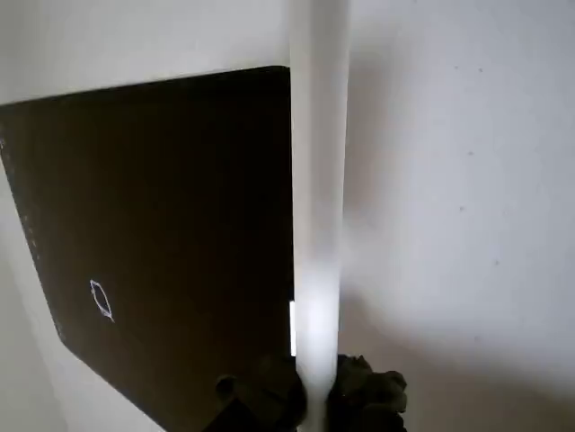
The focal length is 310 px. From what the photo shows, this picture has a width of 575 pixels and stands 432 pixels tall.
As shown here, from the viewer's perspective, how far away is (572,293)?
10.6 cm

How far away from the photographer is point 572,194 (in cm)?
9.9

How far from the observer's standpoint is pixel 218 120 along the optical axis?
0.106 metres

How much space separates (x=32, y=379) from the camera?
47.7 centimetres
